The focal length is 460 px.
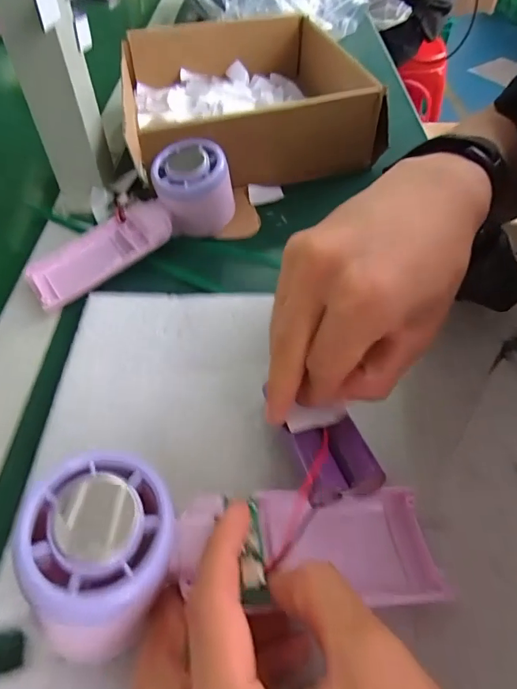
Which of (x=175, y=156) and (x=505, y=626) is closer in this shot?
(x=505, y=626)

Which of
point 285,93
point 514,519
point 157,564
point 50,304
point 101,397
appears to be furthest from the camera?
point 285,93

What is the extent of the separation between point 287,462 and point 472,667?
9.8 centimetres

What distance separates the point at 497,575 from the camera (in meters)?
0.225

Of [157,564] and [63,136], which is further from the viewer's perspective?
[63,136]

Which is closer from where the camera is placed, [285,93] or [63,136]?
[63,136]

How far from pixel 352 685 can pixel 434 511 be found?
10.4 cm

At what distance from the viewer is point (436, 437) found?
25.4 centimetres

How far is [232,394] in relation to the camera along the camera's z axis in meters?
0.268

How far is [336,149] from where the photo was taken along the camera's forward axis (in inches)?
14.60

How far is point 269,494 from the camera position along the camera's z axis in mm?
226

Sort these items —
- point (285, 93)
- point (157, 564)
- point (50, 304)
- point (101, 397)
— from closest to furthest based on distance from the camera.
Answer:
point (157, 564)
point (101, 397)
point (50, 304)
point (285, 93)

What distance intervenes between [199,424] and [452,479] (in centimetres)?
12.7

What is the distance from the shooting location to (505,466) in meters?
0.248

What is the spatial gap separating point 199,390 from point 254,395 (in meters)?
0.031

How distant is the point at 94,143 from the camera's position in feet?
1.136

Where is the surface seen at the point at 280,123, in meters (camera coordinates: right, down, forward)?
(0.018, -0.174, 0.333)

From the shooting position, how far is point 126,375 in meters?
0.272

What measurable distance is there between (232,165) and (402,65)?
3.353ft

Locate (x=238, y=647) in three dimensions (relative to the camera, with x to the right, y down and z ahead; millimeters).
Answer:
(-7, 88, 160)

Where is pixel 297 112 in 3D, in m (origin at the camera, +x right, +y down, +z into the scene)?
(0.031, -0.181, 0.329)

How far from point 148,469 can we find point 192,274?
0.548 feet

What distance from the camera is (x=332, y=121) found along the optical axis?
34.6 cm
